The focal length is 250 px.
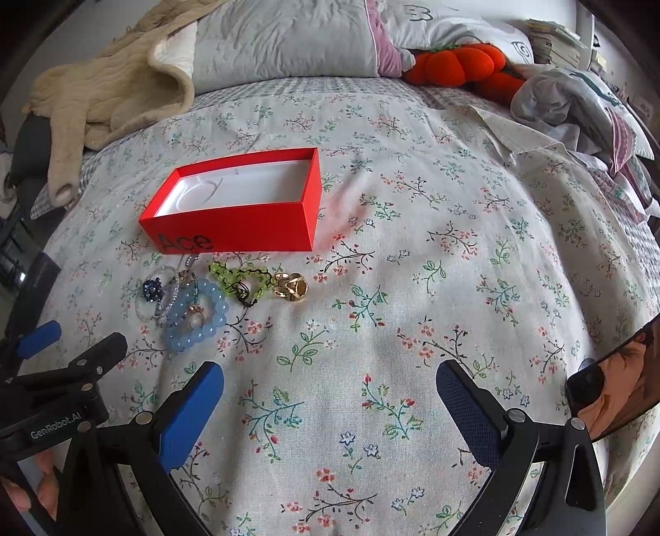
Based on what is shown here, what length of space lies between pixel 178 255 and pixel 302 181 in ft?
0.52

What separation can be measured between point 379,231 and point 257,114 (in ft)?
1.25

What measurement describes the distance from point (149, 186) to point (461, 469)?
1.769ft

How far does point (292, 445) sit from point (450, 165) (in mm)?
372

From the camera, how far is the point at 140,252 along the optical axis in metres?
0.25

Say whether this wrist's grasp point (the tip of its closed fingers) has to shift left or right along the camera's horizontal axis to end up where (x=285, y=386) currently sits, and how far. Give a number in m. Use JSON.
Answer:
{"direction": "left", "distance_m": 0.032}

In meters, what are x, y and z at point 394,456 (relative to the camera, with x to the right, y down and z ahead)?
(0.041, 0.108, 0.137)

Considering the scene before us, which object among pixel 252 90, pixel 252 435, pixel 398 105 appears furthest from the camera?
pixel 252 90

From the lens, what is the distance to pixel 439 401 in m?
0.15

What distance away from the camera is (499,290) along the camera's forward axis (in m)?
0.20

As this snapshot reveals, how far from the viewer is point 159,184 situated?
12.82 inches

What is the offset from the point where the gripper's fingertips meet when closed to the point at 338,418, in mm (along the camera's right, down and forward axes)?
(3, 47, 23)

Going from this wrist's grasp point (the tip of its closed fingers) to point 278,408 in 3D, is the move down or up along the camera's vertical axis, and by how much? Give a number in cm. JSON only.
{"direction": "down", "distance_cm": 4.1}

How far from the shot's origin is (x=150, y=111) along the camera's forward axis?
1.362 feet

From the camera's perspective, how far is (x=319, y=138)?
37.3 centimetres

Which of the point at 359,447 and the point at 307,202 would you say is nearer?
the point at 359,447

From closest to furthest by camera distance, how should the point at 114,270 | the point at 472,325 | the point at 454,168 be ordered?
the point at 472,325 → the point at 114,270 → the point at 454,168

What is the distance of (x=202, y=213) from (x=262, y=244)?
62mm

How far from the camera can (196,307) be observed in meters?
0.20

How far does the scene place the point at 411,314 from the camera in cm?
19.7

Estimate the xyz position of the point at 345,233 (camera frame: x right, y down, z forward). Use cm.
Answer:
(1.4, -5.4, 23.7)

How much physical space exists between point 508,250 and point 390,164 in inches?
7.21

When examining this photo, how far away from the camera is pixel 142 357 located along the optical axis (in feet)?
0.60

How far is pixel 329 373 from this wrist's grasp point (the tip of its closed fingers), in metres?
0.04

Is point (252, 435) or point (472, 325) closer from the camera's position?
point (252, 435)

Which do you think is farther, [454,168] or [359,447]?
[454,168]

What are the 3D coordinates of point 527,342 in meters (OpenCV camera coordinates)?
(0.168, 0.044, 0.167)
